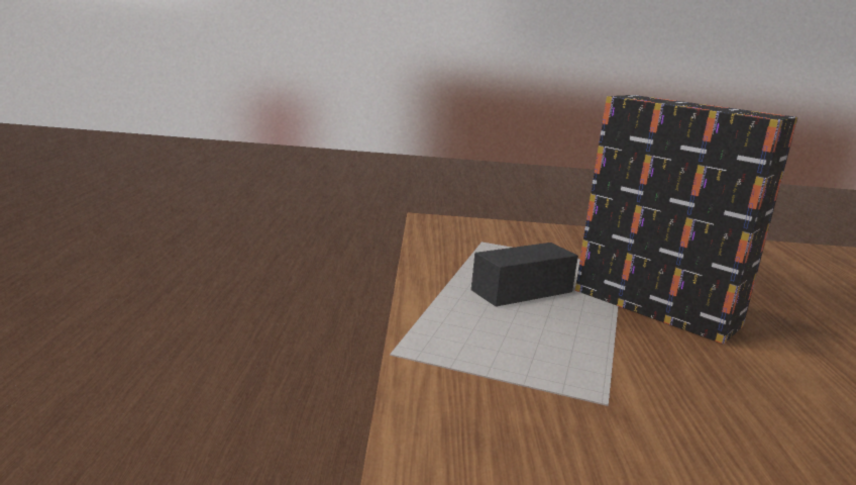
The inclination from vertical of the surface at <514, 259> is 89 degrees.
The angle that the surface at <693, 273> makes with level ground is 90 degrees.
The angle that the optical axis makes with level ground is 19 degrees.
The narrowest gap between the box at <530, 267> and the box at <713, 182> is 0.7 centimeters.
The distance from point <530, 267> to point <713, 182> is 22.8 centimeters.
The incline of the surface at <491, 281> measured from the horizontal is 90 degrees.
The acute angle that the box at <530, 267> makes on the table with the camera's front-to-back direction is 58 degrees.
